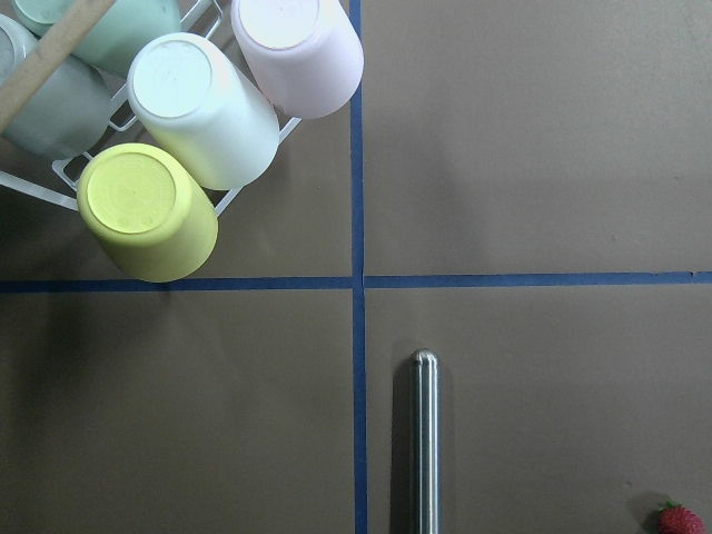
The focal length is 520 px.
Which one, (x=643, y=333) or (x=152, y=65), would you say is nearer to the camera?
(x=152, y=65)

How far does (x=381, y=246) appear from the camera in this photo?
41.8 cm

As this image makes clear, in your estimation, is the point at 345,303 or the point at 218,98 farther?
the point at 345,303

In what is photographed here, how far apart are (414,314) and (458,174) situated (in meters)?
0.120

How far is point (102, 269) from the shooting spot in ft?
1.385

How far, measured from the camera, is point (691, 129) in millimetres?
419

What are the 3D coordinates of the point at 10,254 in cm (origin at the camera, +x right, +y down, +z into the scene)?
(-28.6, -1.3, 42.5)

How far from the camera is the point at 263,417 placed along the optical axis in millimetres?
408

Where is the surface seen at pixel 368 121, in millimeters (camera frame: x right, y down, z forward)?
(10, -122, 427)

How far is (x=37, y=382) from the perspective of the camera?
1.361 feet

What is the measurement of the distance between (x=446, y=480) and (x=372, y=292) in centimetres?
15.6

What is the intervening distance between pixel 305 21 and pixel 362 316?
0.221 meters

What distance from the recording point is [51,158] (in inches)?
14.24

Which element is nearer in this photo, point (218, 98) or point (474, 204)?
point (218, 98)

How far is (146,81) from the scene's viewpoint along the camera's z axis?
272 mm

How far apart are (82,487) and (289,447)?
0.167m

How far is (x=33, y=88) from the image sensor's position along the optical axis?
267 mm

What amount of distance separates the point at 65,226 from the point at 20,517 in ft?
0.769

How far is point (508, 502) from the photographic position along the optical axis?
0.397m

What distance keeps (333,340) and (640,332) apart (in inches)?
9.51

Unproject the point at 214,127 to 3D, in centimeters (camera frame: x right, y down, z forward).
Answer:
(-7.8, -7.8, 28.2)
